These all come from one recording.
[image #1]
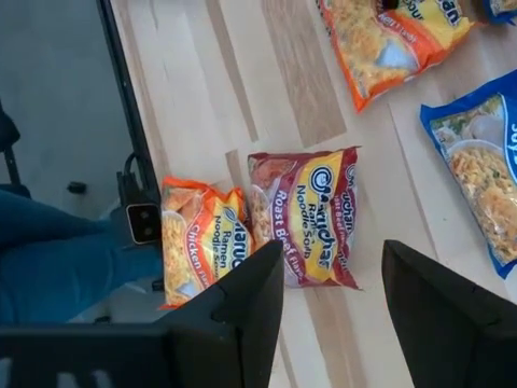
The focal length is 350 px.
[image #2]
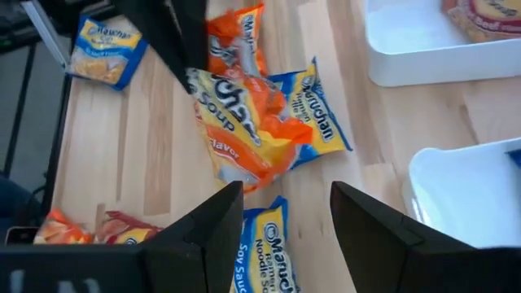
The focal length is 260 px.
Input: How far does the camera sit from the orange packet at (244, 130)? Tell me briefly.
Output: The depth is 13.7 centimetres.
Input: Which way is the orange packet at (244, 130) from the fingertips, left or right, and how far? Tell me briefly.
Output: 2.1 centimetres to the left.
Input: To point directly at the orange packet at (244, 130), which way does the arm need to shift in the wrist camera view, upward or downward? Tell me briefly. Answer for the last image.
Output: Up in the wrist-cam view.
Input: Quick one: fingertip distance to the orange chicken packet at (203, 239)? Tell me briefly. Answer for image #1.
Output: About 26.2 centimetres.
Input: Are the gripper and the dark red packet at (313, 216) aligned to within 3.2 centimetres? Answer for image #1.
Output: No.
